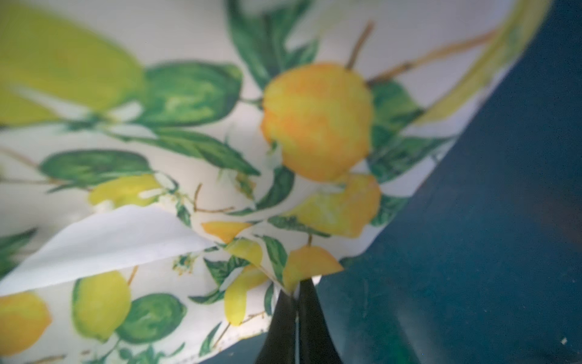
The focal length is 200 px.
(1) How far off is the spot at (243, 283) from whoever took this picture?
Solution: ~9.8cm.
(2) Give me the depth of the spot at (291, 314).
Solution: ~7.6cm.
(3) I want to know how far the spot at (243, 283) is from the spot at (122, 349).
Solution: ~6.0cm.
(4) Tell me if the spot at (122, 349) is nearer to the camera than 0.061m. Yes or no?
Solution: No.
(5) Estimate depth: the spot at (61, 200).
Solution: ~6.2cm.
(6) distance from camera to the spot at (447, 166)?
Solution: ~9.6cm.
